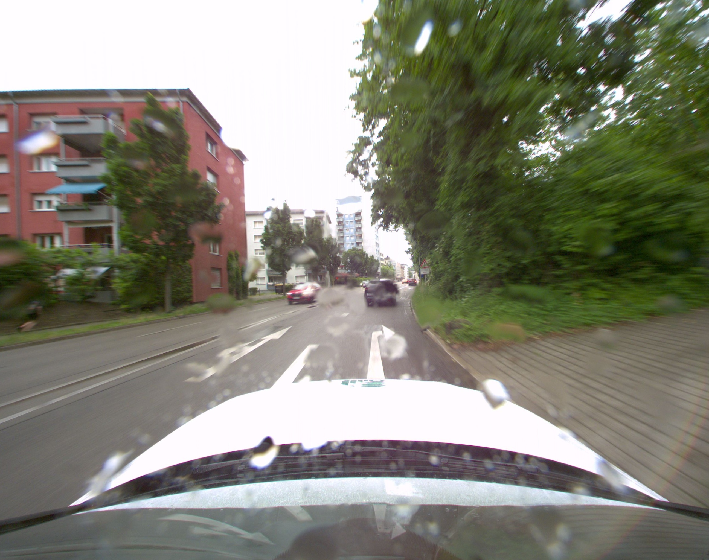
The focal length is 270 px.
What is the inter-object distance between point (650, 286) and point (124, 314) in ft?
69.5

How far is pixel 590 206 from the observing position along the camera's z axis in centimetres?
553

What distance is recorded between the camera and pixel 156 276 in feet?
52.4

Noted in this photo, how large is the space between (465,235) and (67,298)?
1910 centimetres

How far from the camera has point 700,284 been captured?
538 centimetres

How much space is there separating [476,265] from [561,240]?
2118mm

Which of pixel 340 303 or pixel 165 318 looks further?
pixel 340 303

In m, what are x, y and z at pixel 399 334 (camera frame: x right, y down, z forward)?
(1.10, 1.51, 7.29)

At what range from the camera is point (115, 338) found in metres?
8.51

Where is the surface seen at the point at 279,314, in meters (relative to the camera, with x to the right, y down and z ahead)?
(-3.75, 1.66, 12.40)

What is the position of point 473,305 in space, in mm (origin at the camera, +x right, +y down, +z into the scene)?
(2976, 682, 6924)

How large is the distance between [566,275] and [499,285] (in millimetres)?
1478

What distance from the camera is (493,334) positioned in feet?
18.8

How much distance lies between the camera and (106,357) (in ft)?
19.2

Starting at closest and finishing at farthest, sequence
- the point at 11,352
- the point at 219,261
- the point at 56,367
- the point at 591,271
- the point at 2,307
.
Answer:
the point at 56,367 → the point at 591,271 → the point at 11,352 → the point at 2,307 → the point at 219,261

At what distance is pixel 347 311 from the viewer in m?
12.8

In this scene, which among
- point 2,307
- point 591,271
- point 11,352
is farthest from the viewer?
point 2,307

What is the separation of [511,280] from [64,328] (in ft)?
50.6

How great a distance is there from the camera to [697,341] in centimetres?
377

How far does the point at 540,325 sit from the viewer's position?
17.9 ft

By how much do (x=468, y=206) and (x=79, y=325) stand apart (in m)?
14.6

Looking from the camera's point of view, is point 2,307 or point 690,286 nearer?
point 690,286
